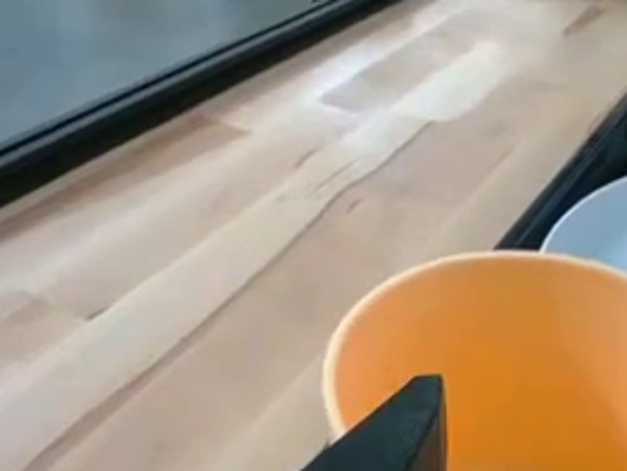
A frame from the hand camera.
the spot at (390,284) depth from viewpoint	18 cm
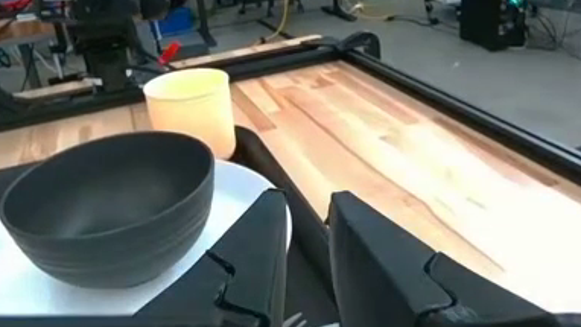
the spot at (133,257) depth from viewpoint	31 cm
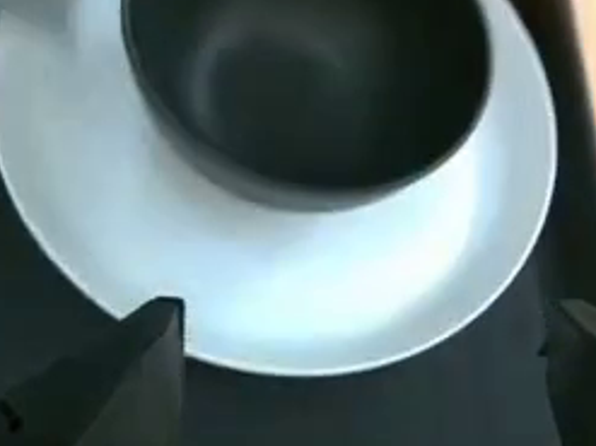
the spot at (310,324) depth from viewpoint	34 cm
